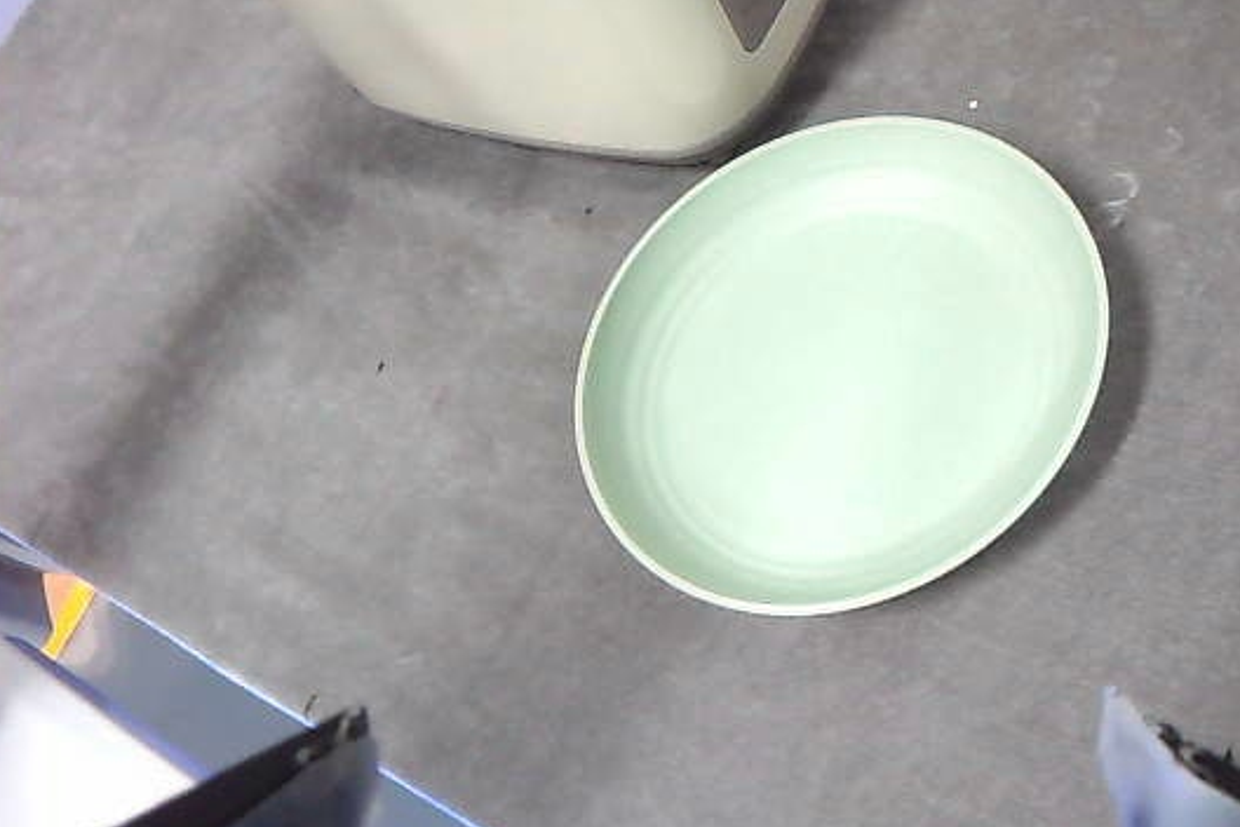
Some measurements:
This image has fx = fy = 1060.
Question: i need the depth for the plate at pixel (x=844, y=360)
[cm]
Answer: Depth: 39.4 cm.

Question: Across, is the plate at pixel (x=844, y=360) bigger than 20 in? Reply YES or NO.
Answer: NO

